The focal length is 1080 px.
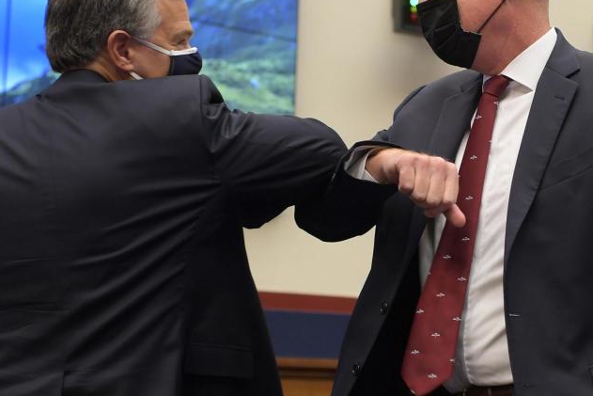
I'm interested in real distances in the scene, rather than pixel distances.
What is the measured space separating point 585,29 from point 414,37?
96cm

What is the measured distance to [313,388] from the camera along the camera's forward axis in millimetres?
4243

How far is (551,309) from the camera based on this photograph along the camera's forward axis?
1.73m

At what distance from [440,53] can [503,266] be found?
0.48 metres

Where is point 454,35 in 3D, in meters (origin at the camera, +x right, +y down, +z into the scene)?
(0.30, -0.31, 2.02)

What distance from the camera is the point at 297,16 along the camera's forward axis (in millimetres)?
4566

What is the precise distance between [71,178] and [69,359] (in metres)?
0.28

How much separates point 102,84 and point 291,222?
2.77 metres

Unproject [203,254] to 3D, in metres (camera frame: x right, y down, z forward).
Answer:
(-0.15, 0.09, 1.75)

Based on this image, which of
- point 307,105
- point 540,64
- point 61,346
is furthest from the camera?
point 307,105

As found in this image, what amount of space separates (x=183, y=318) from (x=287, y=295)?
9.05 feet

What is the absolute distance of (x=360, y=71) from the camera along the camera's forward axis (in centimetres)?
475

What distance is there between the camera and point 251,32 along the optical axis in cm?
445

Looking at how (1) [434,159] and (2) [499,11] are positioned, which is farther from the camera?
(2) [499,11]

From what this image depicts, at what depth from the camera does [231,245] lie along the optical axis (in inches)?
71.0

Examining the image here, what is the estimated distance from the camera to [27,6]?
4.03 m

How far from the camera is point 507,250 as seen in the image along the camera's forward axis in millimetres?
1765

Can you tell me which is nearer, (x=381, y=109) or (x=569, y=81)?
(x=569, y=81)

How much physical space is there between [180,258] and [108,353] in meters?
0.19

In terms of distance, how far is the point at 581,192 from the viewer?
1.77 m

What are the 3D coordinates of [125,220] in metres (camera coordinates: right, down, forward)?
(-0.27, 0.04, 1.70)

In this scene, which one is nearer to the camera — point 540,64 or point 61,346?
point 61,346

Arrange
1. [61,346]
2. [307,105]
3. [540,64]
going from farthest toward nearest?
[307,105] → [540,64] → [61,346]
